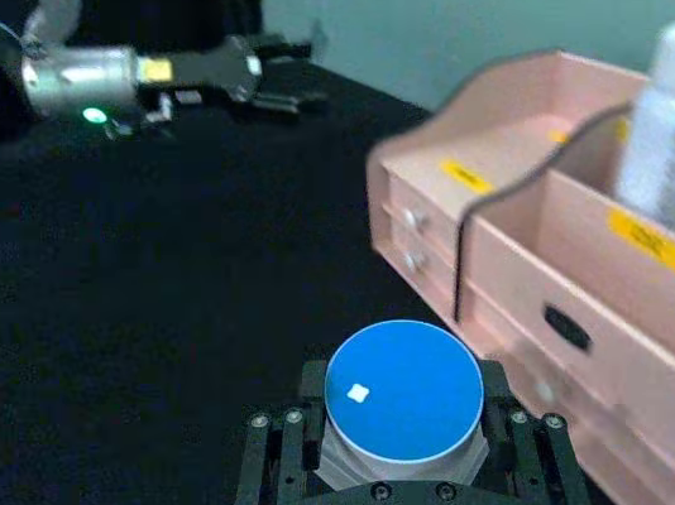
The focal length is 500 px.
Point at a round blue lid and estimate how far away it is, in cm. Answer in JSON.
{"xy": [403, 393], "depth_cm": 14.4}
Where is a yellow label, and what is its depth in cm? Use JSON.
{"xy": [633, 231], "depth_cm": 26.0}
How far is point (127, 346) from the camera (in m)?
0.343
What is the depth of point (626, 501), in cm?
23.3
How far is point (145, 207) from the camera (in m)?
0.500
